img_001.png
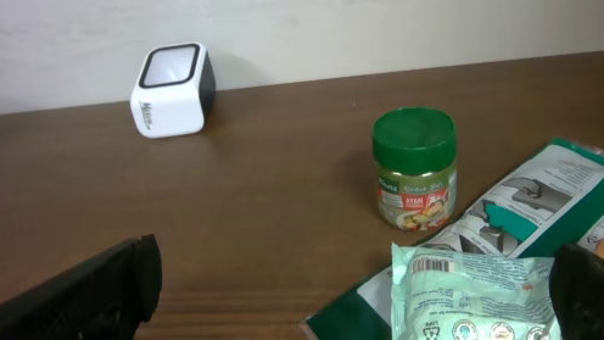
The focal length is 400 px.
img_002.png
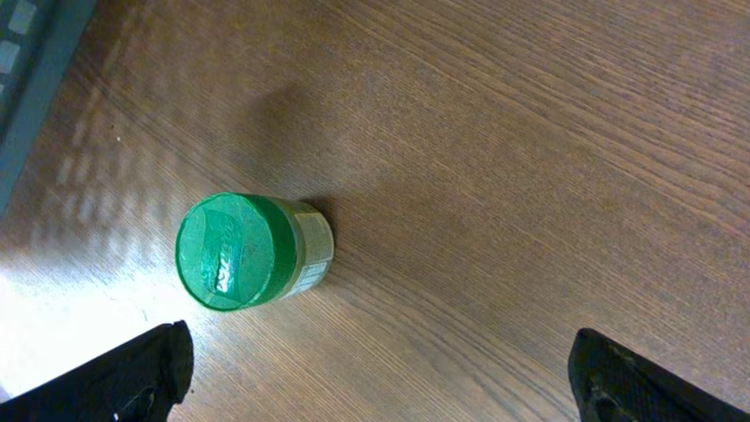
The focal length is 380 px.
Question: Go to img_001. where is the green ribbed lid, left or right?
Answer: Right

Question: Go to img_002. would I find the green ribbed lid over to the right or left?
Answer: Left

